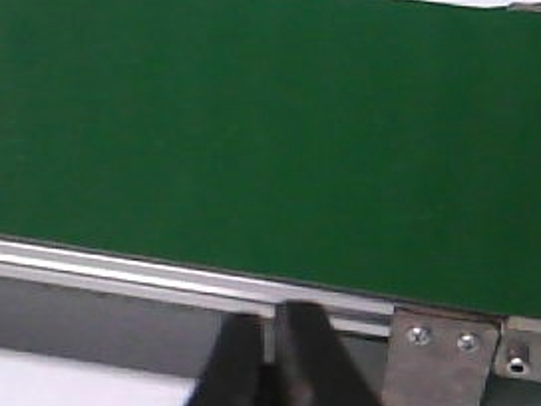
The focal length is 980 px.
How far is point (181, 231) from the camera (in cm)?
32.7
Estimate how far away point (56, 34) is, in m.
0.392
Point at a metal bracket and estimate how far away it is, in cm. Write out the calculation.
Location: (440, 353)
Edge pixels: (387, 361), (485, 377)
Apparent span = sqrt((485 - 387)^2 + (377 - 361)^2) = 99 px
True span ≈ 3.2 cm
Distance = focal length * true span / apparent span = 980 * 3.2 / 99 = 31.7 cm
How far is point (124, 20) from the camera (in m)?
0.398
